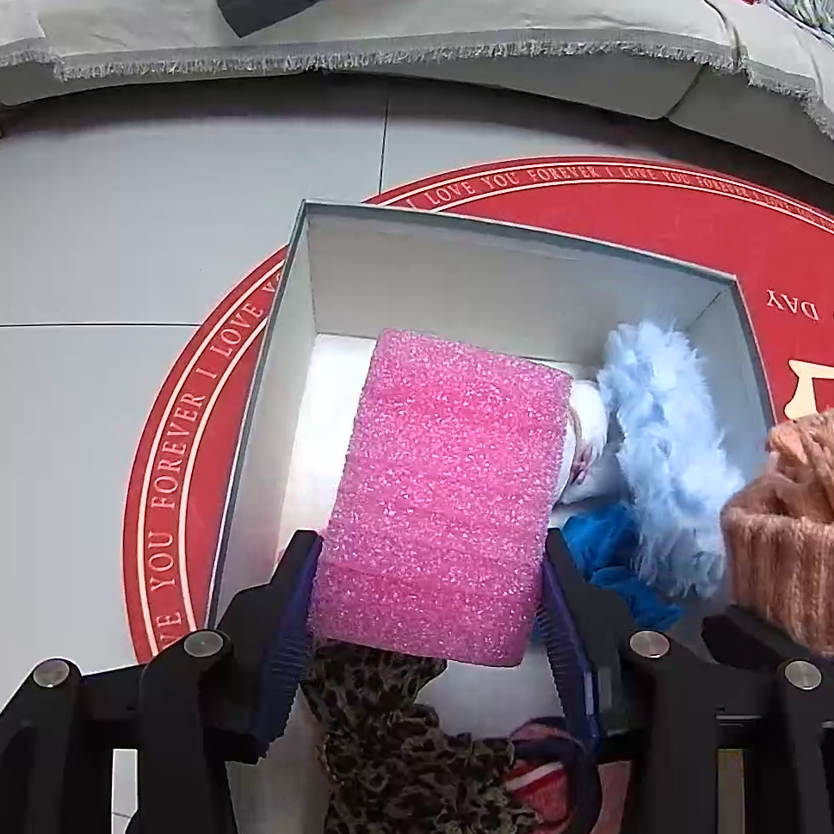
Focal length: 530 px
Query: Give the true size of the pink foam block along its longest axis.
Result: about 6.6 cm
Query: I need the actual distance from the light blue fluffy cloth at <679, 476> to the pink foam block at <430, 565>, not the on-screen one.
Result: about 12.8 cm
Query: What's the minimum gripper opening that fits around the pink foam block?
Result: about 4.3 cm
